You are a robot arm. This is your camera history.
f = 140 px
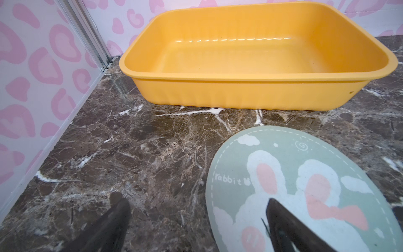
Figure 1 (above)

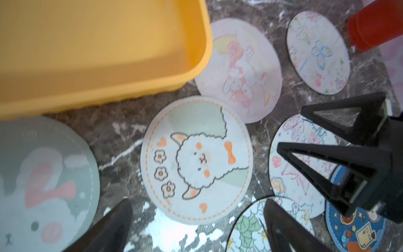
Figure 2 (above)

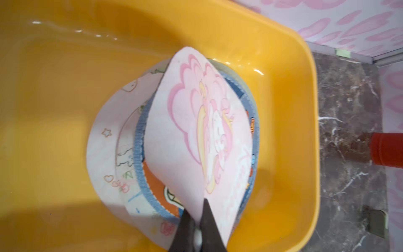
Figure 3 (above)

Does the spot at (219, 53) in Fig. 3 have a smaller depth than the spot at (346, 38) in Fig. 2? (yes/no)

Yes.

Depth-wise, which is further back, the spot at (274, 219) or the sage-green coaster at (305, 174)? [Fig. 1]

The sage-green coaster at (305, 174).

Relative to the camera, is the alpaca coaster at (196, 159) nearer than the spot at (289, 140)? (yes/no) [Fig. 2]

Yes.

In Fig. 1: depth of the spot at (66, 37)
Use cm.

31.8 cm.

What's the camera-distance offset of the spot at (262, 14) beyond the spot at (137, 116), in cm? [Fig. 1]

4.2 cm.

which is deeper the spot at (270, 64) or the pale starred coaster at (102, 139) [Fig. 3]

The spot at (270, 64).

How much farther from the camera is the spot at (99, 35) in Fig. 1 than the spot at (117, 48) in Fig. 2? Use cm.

17.3 cm.

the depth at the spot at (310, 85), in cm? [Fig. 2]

29.2 cm.

